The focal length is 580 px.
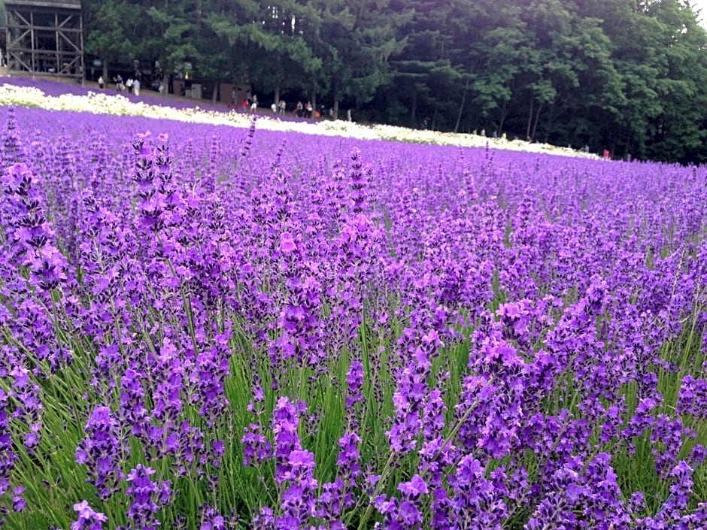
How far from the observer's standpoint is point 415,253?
13.3 feet

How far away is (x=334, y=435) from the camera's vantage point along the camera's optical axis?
2.30 m

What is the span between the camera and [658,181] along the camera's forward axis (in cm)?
959

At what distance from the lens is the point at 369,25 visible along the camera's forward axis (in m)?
32.3

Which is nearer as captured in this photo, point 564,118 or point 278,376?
point 278,376

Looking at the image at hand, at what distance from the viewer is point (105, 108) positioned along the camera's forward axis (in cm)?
1593

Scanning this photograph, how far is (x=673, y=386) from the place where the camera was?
3023 millimetres

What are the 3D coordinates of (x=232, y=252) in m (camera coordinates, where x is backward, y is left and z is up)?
(-2.36, 0.50, 0.05)

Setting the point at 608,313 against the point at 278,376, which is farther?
the point at 608,313

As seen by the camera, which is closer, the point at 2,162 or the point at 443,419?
the point at 443,419

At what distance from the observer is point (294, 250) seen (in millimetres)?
2020

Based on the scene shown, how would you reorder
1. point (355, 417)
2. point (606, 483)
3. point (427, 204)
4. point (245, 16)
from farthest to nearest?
point (245, 16) → point (427, 204) → point (355, 417) → point (606, 483)

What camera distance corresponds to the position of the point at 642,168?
508 inches

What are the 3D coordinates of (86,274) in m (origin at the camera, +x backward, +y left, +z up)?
(-2.82, 1.31, -0.04)

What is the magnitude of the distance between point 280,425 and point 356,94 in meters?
32.7

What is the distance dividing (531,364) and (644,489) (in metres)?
1.07

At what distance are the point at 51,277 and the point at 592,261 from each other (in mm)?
2877

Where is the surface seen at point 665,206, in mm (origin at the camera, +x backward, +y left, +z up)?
(-6020, -3259, 613)

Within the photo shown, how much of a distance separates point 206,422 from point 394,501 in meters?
0.89

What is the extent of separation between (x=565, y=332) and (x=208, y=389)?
118 centimetres

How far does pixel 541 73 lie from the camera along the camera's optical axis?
34812 mm

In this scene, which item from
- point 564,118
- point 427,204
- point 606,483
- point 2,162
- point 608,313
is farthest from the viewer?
point 564,118

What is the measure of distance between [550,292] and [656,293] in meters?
0.56
